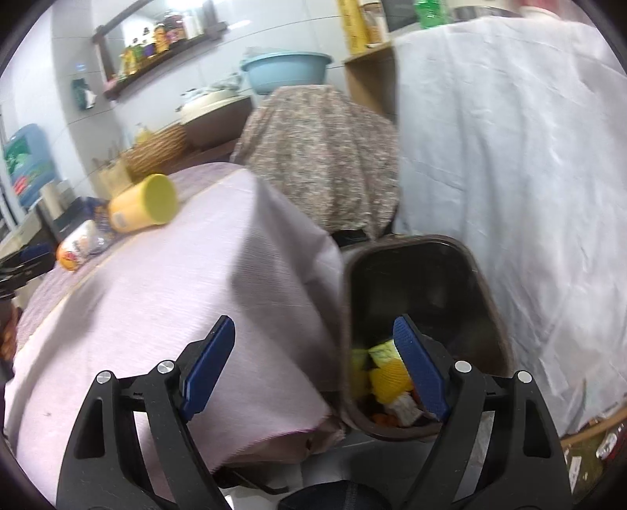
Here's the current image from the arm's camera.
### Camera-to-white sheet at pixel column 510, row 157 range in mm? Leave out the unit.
213

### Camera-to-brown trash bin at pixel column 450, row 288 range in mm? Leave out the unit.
374

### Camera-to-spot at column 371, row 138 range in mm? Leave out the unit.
755

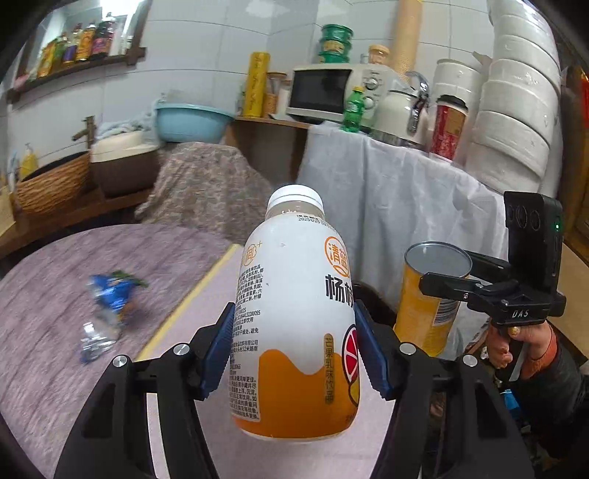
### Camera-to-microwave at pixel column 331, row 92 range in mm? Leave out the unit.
683

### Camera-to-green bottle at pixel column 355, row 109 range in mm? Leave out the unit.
571

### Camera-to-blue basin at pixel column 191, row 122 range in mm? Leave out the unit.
638

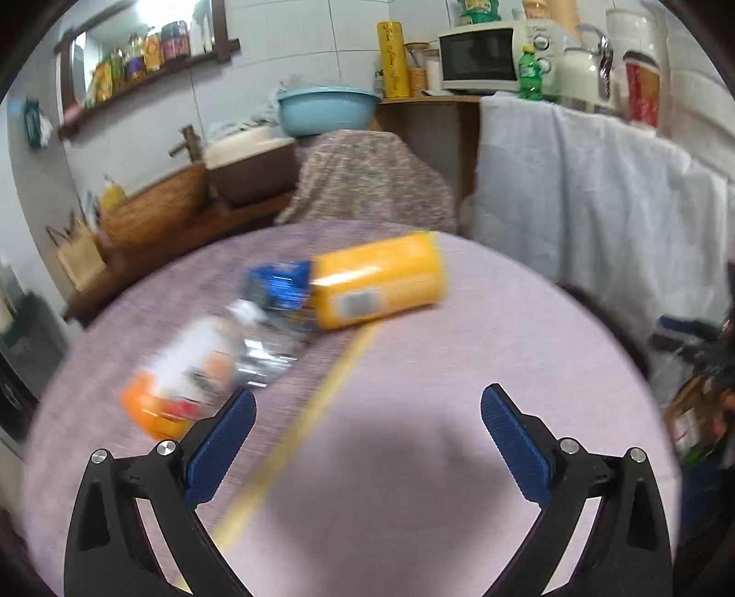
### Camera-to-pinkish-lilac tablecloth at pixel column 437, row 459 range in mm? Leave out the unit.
158

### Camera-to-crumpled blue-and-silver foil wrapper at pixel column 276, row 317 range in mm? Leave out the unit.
199

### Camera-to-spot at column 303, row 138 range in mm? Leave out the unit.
743

